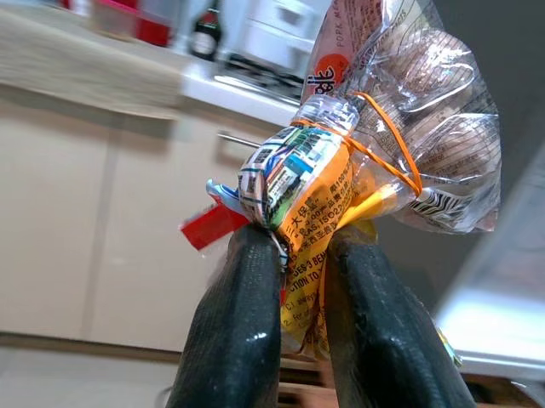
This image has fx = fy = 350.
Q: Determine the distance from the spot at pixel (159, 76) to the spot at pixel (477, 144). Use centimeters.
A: Measured point to point, the spot at pixel (159, 76) and the spot at pixel (477, 144) are 57.1 cm apart.
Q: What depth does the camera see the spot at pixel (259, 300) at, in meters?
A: From the lens, the spot at pixel (259, 300) is about 0.061 m away.
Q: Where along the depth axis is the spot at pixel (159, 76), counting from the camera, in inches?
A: The spot at pixel (159, 76) sits 22.7 in from the camera.
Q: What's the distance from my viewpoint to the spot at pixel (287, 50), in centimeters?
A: Seen from the camera, the spot at pixel (287, 50) lies at a depth of 87.5 cm.
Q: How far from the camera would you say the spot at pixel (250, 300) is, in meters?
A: The distance from the camera to the spot at pixel (250, 300) is 0.061 m.
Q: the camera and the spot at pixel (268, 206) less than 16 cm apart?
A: yes
